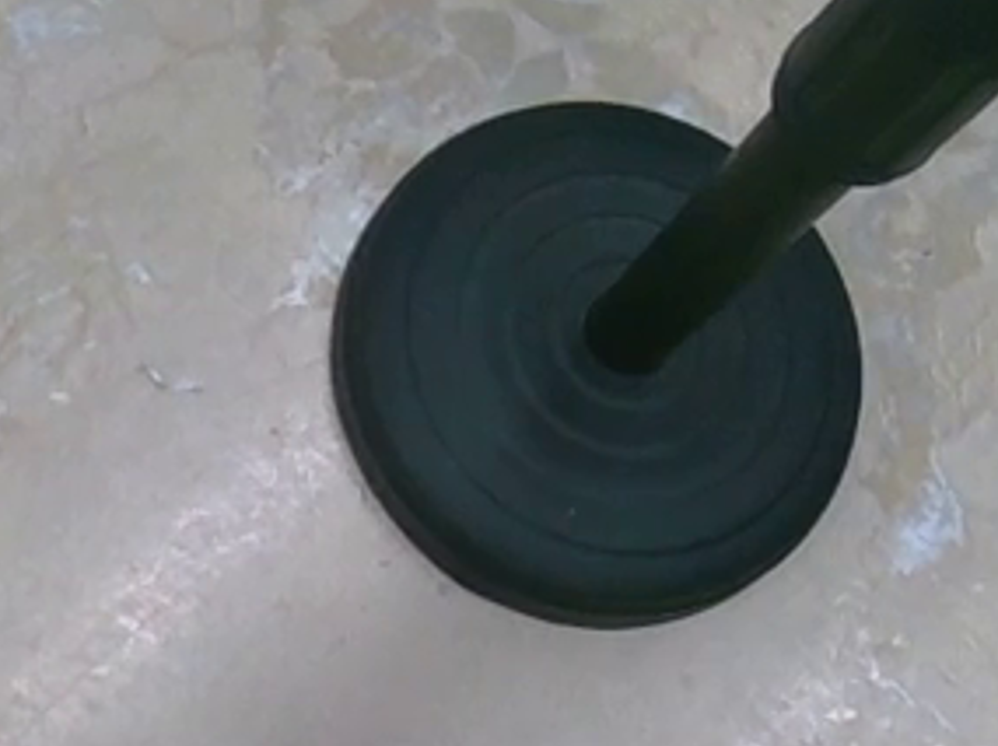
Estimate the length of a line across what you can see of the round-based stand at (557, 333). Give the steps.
Actual size ≈ 10.9 cm
Endpoints: (404, 180), (783, 559)
Size in pixels = √((783 − 404)² + (559 − 180)²) = 536 px
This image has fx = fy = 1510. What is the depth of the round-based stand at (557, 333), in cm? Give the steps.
Distance from the camera = focal length × actual size / size in pixels = 1510 × 10.9 / 536 = 30.7 cm
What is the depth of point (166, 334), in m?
0.302
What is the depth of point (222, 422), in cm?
30.1
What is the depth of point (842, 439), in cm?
31.1
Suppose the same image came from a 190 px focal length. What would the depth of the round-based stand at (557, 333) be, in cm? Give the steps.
Distance from the camera = focal length × actual size / size in pixels = 190 × 10.9 / 536 = 3.9 cm
